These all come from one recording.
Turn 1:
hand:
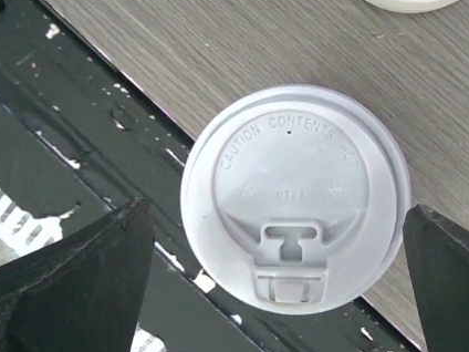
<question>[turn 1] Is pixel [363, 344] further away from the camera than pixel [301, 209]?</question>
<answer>yep</answer>
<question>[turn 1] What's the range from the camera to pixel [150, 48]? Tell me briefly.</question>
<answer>11.4 inches from the camera.</answer>
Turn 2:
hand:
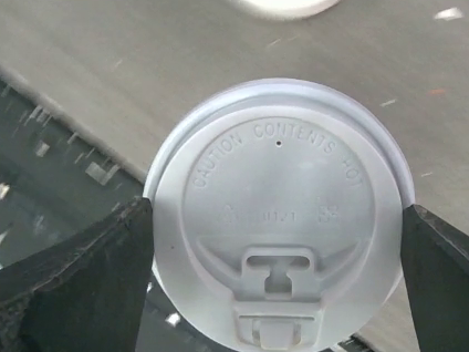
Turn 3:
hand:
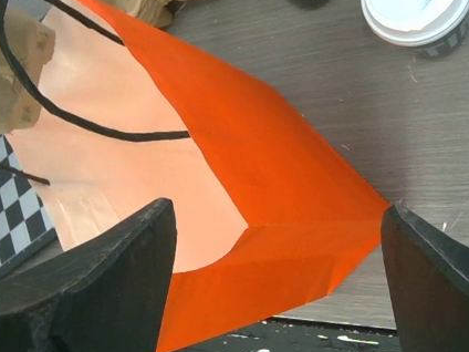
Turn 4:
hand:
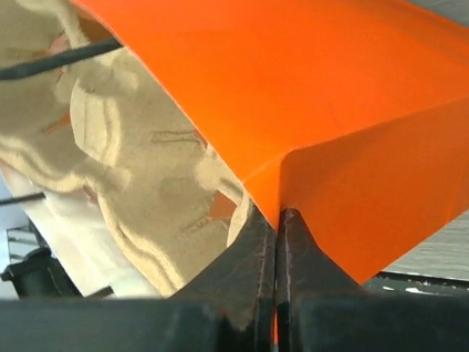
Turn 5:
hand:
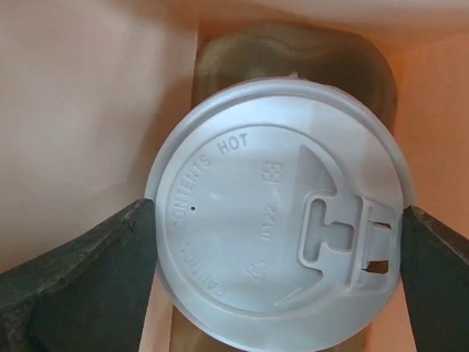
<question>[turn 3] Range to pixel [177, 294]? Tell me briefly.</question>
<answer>Around 9.8 inches.</answer>
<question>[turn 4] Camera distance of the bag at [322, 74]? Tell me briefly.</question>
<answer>The depth is 6.7 inches.</answer>
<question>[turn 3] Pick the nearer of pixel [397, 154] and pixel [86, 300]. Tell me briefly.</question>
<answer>Pixel [86, 300].</answer>
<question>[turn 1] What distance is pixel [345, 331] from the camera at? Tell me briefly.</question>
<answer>Around 11.1 inches.</answer>
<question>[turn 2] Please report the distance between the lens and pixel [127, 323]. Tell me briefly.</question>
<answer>Pixel [127, 323] sits about 5.0 inches away.</answer>
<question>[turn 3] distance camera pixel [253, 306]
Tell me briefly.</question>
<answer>Somewhere near 13.2 inches.</answer>
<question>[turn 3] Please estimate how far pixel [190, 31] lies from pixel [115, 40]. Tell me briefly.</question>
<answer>Somewhere around 13.5 inches.</answer>
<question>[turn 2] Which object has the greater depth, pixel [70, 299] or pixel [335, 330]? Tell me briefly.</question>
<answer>That's pixel [335, 330].</answer>
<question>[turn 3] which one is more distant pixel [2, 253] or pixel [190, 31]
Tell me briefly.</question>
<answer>It would be pixel [2, 253].</answer>
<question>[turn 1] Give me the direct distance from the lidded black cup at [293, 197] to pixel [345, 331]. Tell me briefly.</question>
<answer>Somewhere around 5.6 inches.</answer>
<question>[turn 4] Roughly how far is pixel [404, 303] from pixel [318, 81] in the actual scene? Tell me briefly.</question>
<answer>Around 5.5 inches.</answer>
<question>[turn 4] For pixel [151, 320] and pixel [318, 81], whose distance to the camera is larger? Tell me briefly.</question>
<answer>pixel [318, 81]</answer>
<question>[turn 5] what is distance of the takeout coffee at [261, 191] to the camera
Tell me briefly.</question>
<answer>Roughly 5.7 inches.</answer>
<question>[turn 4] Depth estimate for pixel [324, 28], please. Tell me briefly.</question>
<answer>Looks like 8.5 inches.</answer>
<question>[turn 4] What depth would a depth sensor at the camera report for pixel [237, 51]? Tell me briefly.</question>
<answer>About 6.5 inches from the camera.</answer>
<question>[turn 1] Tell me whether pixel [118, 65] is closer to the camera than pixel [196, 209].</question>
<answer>nope</answer>
